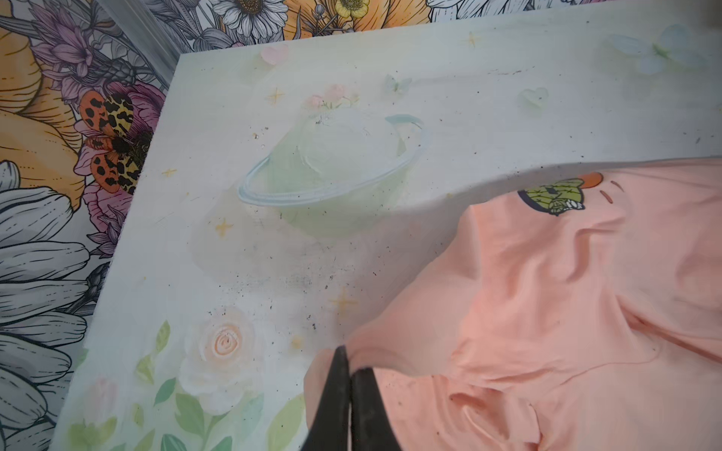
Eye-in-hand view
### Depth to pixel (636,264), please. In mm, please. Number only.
238

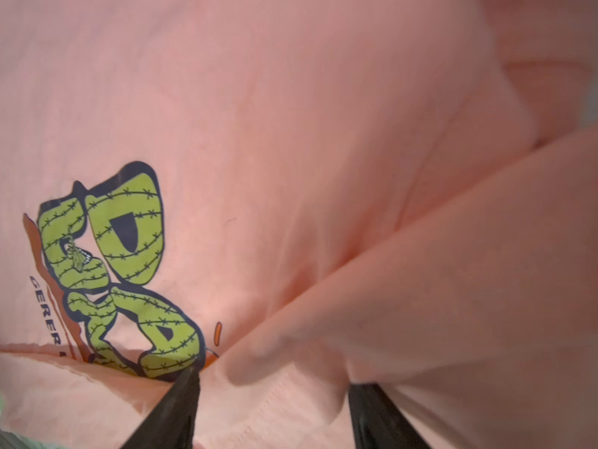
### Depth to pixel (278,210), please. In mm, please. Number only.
107

